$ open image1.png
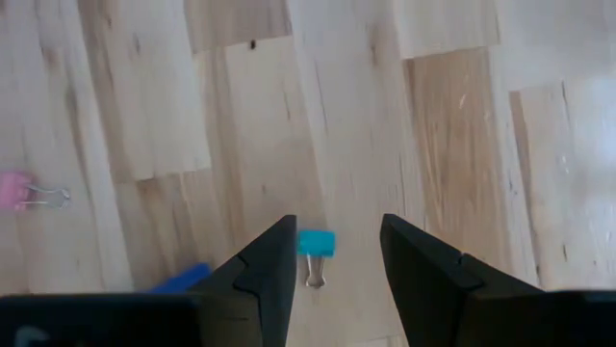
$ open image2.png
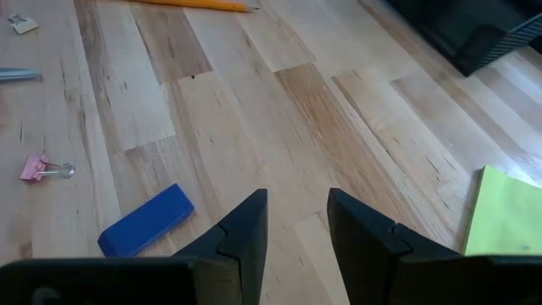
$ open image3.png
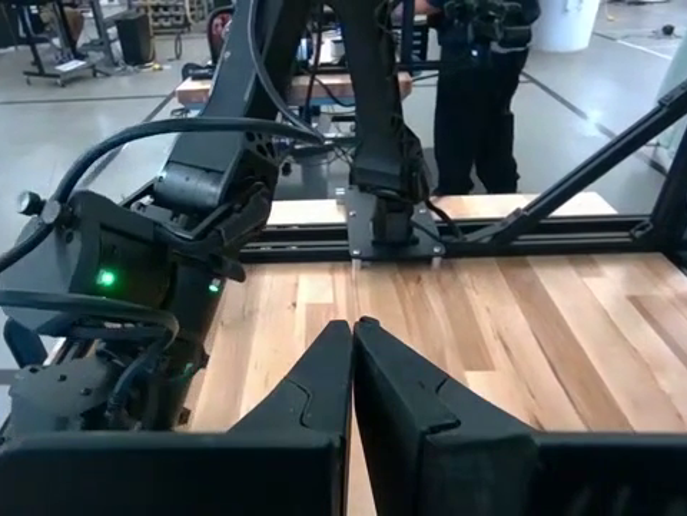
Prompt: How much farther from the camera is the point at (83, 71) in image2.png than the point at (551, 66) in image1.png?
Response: 7.1 centimeters

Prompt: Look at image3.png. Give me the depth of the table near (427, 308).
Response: about 56.0 centimeters

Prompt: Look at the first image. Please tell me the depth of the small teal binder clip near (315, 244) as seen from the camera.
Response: about 13.3 centimeters

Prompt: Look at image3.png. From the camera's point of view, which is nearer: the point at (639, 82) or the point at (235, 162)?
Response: the point at (235, 162)

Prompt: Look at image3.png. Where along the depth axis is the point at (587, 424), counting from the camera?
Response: about 42.4 centimeters

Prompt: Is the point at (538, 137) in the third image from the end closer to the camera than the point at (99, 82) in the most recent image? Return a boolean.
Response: true

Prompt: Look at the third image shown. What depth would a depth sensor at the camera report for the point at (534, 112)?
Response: about 354.9 centimeters

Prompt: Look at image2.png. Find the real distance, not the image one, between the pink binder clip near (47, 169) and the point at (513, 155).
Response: about 32.5 centimeters

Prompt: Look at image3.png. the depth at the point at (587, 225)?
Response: about 67.7 centimeters

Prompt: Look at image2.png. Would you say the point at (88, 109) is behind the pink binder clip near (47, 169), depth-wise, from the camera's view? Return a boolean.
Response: true

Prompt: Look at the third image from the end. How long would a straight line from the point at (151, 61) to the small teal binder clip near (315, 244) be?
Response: about 10.4 centimeters

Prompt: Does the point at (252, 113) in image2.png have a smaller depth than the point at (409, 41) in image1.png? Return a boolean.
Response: false

